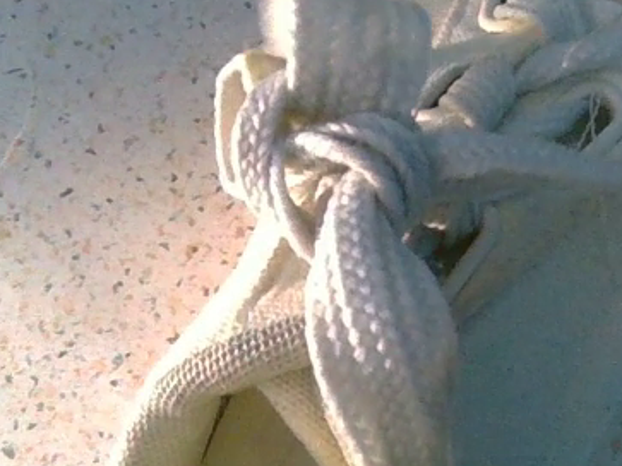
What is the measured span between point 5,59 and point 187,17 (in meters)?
0.064

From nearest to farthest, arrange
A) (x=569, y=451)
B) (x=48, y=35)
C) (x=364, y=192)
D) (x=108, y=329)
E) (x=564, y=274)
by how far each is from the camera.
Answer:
(x=364, y=192) → (x=564, y=274) → (x=569, y=451) → (x=108, y=329) → (x=48, y=35)

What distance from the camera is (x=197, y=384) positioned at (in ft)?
0.312

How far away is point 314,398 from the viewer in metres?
0.092

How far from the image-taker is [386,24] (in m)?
0.084

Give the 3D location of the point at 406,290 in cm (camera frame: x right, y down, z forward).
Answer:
(1.1, 0.7, 7.5)

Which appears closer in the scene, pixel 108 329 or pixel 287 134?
pixel 287 134

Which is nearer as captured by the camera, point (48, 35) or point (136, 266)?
point (136, 266)

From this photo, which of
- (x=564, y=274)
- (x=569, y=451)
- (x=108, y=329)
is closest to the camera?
(x=564, y=274)

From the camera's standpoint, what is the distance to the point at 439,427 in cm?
7.4

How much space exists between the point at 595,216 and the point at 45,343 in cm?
16.0

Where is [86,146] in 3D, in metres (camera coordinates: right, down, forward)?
(-0.067, -0.026, 0.218)

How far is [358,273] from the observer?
0.250ft

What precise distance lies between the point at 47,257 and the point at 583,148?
161mm

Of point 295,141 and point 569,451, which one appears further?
point 569,451

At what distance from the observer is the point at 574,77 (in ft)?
0.381

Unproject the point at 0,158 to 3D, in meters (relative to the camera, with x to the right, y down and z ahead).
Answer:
(-0.096, -0.023, 0.227)

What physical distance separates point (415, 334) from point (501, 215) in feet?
0.137

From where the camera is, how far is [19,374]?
0.674 ft

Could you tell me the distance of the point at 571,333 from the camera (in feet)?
0.394

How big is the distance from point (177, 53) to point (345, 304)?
0.522 feet

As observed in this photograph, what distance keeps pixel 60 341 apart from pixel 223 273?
5.3cm

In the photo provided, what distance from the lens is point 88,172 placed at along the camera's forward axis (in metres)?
0.215
